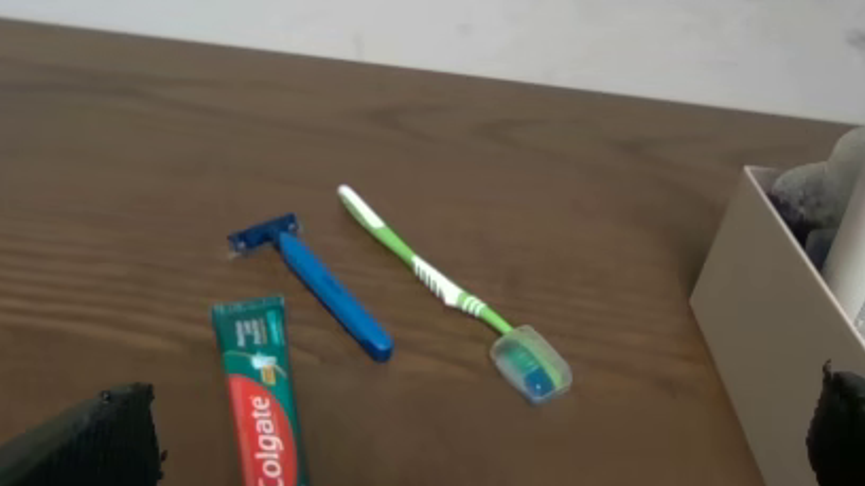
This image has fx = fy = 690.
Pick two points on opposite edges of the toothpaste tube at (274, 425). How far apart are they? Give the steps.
Physical size: about 2.3 cm
Opposite edges: (237, 431), (298, 422)
Size in pixels = sqrt((298 - 237)^2 + (431 - 422)^2) = 62 px
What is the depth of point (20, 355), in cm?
29.5
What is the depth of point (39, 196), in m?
0.389
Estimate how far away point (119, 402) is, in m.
0.086
